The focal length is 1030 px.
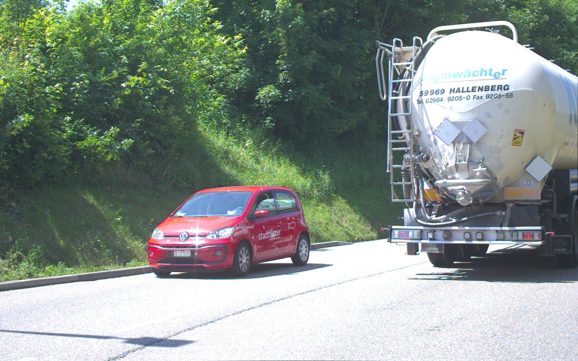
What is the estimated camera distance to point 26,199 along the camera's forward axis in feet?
62.2

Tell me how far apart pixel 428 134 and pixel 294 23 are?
16.0m

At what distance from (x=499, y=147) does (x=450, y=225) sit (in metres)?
1.36

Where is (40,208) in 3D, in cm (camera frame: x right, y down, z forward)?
(-449, 58, 1880)

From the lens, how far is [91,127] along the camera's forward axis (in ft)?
70.6

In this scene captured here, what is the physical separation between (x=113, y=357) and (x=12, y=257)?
26.1ft

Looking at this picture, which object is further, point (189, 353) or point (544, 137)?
point (544, 137)

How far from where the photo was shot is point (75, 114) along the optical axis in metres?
21.6

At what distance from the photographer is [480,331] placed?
10.7 m

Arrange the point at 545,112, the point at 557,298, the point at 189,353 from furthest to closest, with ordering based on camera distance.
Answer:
the point at 545,112, the point at 557,298, the point at 189,353

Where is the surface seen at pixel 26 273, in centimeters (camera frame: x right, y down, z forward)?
(-420, 154, 1662)

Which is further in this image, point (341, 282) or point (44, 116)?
point (44, 116)

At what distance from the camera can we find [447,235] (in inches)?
591

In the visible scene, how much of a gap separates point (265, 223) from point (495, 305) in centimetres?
537

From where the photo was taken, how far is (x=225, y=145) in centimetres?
2827

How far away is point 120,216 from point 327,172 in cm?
1143

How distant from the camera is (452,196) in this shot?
15670 mm

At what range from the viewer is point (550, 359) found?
900 centimetres

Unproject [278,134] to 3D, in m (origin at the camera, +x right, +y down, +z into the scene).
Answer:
(-0.25, -1.31, 31.84)

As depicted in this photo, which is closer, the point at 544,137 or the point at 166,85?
the point at 544,137

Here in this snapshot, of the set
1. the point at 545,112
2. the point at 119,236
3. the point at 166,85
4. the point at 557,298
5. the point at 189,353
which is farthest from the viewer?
the point at 166,85

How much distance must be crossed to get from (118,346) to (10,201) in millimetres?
9170

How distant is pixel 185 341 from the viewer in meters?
10.5
